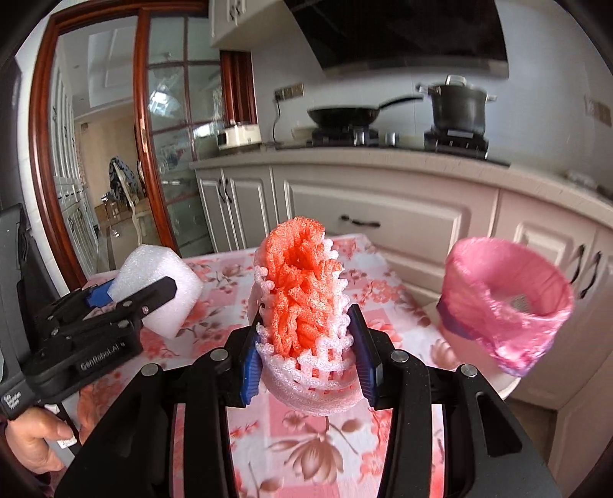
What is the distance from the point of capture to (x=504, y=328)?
20.1 centimetres

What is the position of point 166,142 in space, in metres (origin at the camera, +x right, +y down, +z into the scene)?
(-0.957, -0.748, 1.257)

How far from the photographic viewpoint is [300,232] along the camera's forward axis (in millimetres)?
120

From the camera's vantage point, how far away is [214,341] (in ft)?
1.00

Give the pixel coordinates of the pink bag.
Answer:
(506, 299)

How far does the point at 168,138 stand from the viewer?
125.7cm

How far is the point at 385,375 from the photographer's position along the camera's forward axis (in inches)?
2.83

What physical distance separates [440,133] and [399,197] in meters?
0.29

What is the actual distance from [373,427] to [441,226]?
1.615 ft

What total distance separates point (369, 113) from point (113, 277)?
1.01 m

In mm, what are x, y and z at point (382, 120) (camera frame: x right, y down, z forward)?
(375, -665, 1009)

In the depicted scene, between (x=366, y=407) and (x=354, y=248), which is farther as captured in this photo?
(x=354, y=248)

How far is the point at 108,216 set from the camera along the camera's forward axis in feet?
12.17

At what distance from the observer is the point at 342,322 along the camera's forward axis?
3.92 inches

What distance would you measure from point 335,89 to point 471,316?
1.29 metres

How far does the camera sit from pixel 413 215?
22.19 inches

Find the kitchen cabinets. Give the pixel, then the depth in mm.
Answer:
[383, 218], 630 mm

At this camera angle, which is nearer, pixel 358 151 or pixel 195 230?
pixel 358 151

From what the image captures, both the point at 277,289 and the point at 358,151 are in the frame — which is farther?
the point at 358,151
